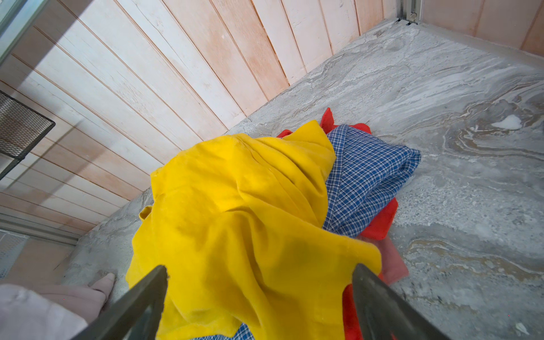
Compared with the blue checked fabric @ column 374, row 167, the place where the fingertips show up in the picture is lower.
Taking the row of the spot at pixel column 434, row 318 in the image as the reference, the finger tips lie above it.
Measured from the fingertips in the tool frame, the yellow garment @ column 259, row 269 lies 0.2 cm right, 4.0 cm down and 3.2 cm forward.
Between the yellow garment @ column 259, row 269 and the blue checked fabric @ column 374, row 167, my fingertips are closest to the yellow garment.
